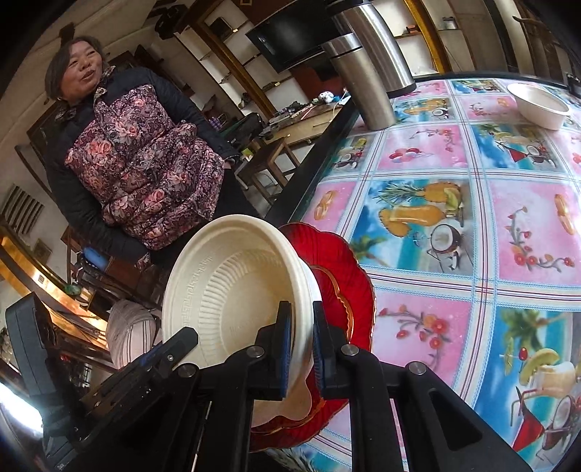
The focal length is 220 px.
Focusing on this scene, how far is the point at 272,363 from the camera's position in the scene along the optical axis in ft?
0.247

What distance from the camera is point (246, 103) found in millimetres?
2541

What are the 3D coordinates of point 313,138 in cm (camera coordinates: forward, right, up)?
(229.9, 18.8, 125.3)

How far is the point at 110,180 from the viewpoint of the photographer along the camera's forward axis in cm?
37.1

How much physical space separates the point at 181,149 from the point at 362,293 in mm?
534

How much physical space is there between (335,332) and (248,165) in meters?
1.675

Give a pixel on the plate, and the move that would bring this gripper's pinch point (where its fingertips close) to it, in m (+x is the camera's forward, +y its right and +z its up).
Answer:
(232,291), offset (0.058, -0.056, 0.001)

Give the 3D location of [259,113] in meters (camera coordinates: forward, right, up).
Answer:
(2.630, -0.509, 1.874)

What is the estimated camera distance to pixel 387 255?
0.193m

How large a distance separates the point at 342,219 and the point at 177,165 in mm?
430

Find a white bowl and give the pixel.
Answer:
[537, 104]

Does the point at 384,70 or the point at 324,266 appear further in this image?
the point at 384,70

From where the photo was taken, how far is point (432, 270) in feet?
0.524

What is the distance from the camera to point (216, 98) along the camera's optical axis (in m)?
2.651

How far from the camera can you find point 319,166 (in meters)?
0.358

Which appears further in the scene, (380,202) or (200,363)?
(380,202)

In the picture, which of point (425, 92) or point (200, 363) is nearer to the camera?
point (200, 363)

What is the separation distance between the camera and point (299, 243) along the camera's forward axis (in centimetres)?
19.7

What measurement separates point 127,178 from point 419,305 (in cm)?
57.6
